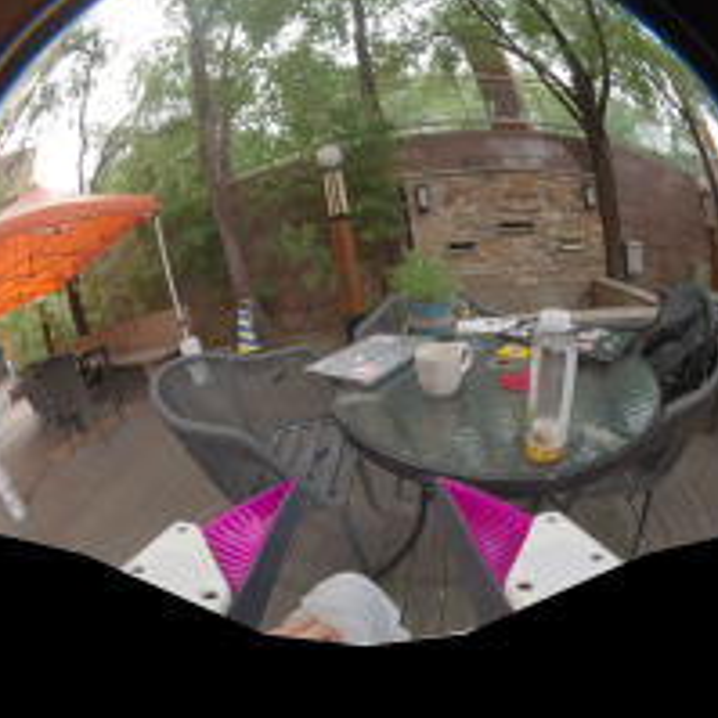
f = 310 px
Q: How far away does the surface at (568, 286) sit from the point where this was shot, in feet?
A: roughly 10.7 feet
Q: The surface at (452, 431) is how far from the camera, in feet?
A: roughly 1.5 feet
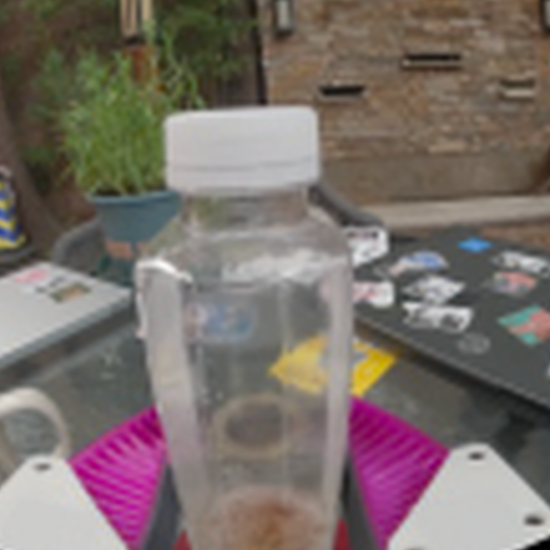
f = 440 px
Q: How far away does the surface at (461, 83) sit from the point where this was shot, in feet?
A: roughly 9.6 feet
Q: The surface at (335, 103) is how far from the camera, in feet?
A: roughly 10.0 feet
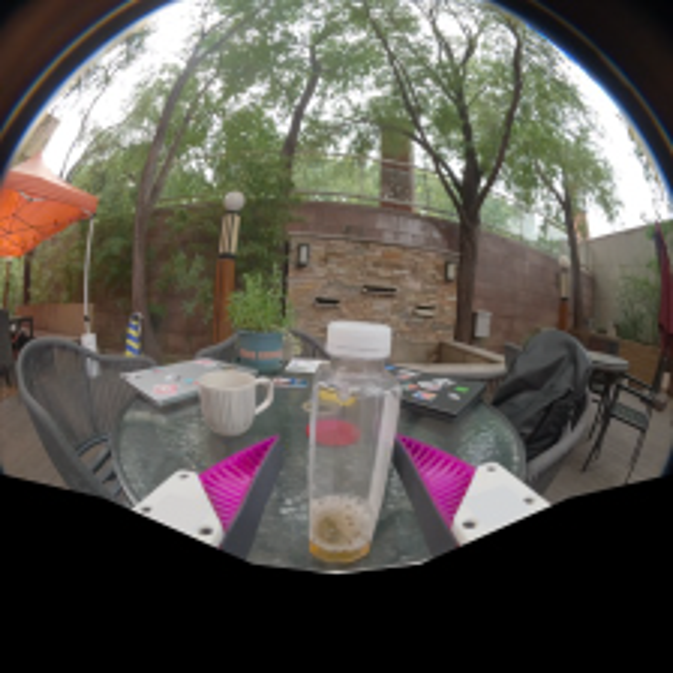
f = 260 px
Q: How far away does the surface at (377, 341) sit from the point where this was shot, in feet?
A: roughly 0.5 feet
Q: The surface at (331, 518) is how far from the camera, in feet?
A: roughly 0.5 feet
